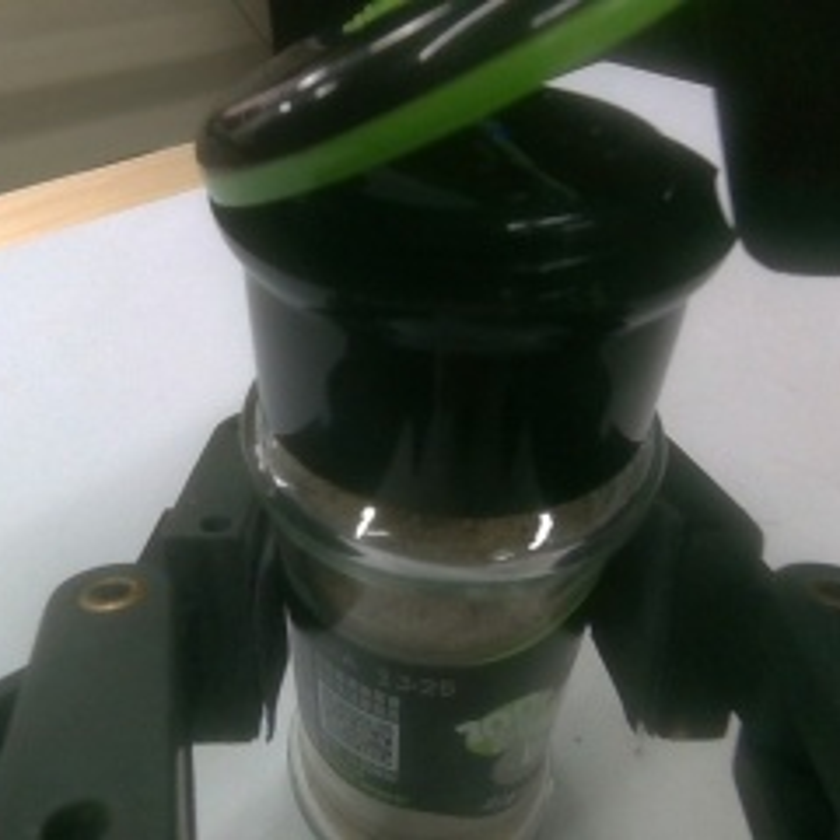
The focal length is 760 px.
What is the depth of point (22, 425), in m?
0.199
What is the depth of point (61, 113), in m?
1.317
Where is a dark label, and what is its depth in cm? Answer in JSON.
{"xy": [432, 733], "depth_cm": 7.4}
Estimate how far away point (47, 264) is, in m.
0.267
